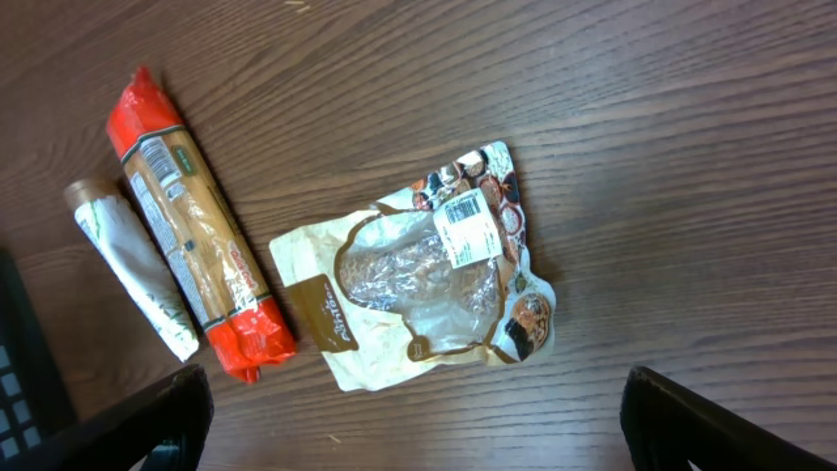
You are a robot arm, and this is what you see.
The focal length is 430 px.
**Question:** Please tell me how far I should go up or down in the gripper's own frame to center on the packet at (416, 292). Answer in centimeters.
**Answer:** down by 10.3 cm

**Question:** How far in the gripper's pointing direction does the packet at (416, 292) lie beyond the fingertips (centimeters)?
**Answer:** roughly 20.3 cm

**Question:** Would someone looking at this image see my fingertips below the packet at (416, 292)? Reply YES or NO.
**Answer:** YES

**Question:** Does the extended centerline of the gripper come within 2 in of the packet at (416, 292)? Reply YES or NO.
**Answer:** NO

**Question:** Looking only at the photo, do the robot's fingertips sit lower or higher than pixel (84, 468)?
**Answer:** higher

